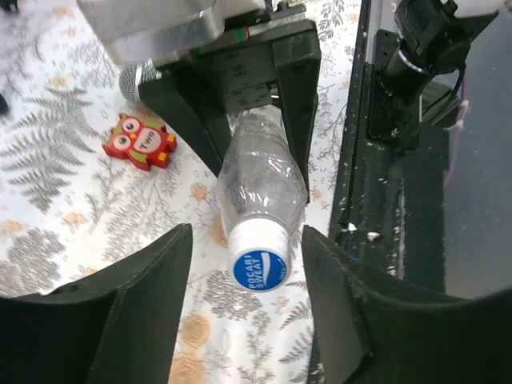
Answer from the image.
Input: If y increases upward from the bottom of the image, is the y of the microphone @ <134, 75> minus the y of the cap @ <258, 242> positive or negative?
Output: positive
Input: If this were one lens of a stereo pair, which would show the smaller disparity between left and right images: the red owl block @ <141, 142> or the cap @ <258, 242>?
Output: the red owl block
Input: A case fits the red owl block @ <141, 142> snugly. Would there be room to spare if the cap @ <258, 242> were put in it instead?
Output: yes
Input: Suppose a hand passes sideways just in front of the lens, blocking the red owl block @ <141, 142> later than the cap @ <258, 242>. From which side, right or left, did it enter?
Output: right
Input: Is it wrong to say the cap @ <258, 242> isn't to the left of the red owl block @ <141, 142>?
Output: no
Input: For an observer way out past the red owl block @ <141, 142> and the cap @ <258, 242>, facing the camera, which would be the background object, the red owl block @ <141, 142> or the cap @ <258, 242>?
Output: the cap
